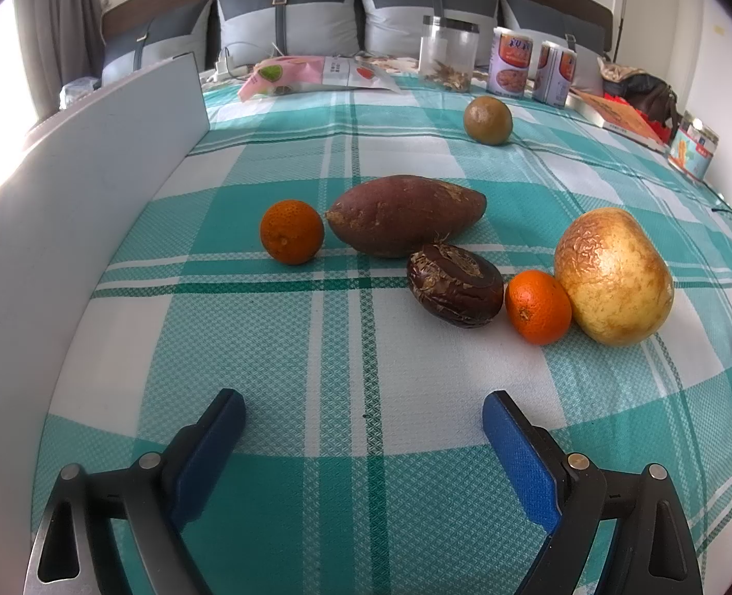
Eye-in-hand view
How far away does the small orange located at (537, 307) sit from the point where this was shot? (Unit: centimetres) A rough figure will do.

Its depth is about 12 centimetres.

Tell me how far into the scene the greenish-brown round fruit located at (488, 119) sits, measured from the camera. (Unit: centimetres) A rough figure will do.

It's 24 centimetres away.

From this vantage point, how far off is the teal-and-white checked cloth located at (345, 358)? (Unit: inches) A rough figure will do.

It's 5 inches away.

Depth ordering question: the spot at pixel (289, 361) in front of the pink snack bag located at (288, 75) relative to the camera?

yes

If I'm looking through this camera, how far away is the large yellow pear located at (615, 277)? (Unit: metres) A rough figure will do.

Somewhere near 0.10 metres.

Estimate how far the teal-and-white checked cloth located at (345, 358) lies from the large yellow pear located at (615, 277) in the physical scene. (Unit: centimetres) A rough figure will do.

Looks like 12 centimetres.

